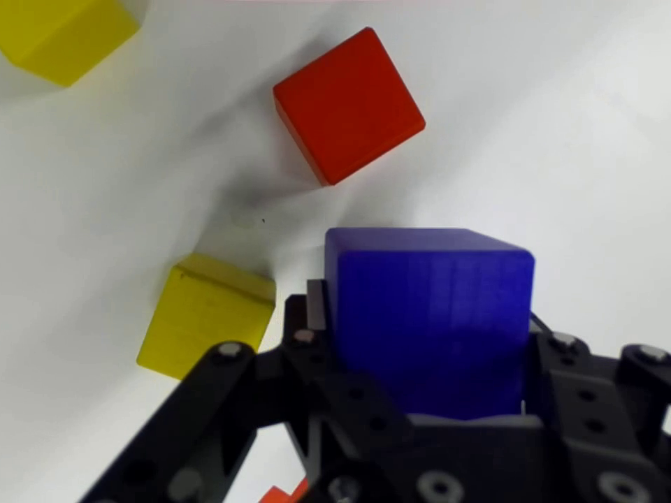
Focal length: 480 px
**How far back from the lens is the spot at pixel [51, 480] in inches?**
10.4 in, roughly.

**How far back from the lens is the spot at pixel [191, 230] in inches?**
10.0 in, roughly.

**How far back from the lens is the spot at pixel [327, 31] in inches?**
9.7 in, roughly.

